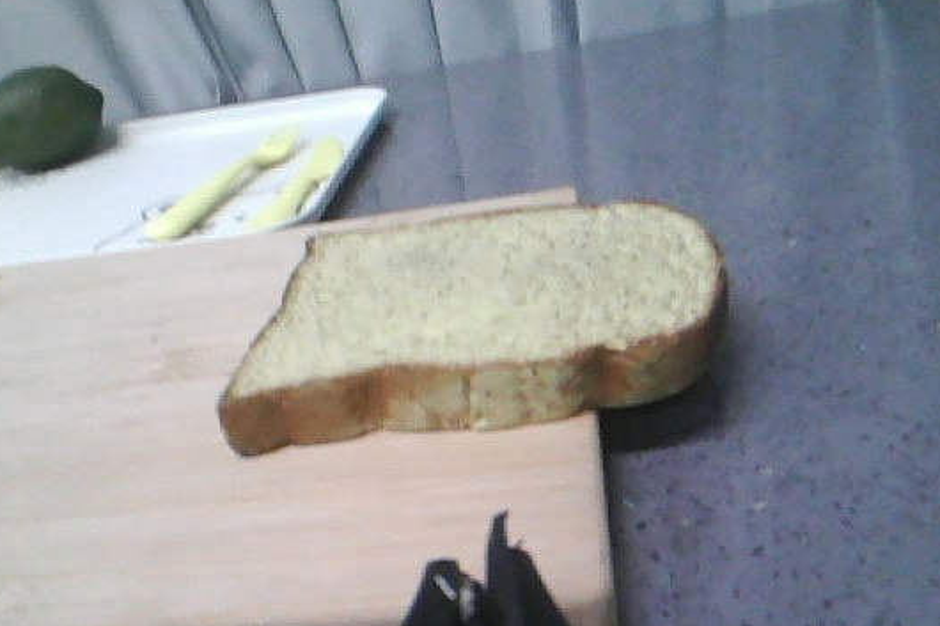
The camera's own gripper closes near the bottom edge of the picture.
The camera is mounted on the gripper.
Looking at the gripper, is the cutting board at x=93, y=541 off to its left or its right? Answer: left
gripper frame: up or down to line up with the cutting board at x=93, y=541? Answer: down
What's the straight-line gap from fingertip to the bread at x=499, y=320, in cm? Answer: 14.9 centimeters
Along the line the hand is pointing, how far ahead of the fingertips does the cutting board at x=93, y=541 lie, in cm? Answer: 9.9 centimeters
